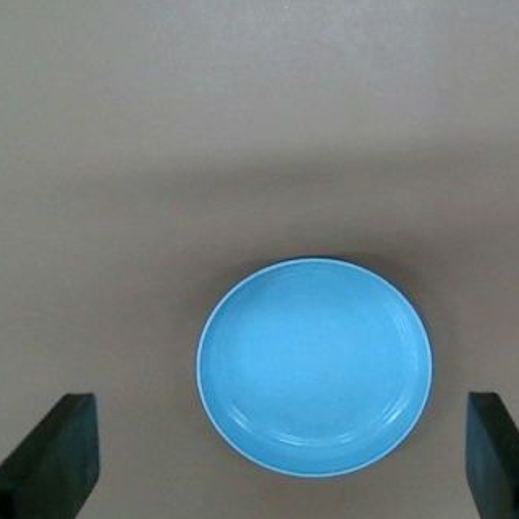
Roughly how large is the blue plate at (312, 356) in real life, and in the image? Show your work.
Physical span ~ 19.7 cm
Opposite edges: (198, 367), (430, 367)
Apparent span = 430 - 198 = 232 px
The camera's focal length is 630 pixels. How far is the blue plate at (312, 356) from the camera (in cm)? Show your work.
Distance = focal length * physical span / apparent span = 630 * 19.7 / 232 = 53.5 cm
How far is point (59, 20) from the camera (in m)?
0.506
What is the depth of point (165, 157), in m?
0.523
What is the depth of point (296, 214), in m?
0.531
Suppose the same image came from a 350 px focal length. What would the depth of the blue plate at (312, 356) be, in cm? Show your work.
Distance = focal length * physical span / apparent span = 350 * 19.7 / 232 = 29.7 cm
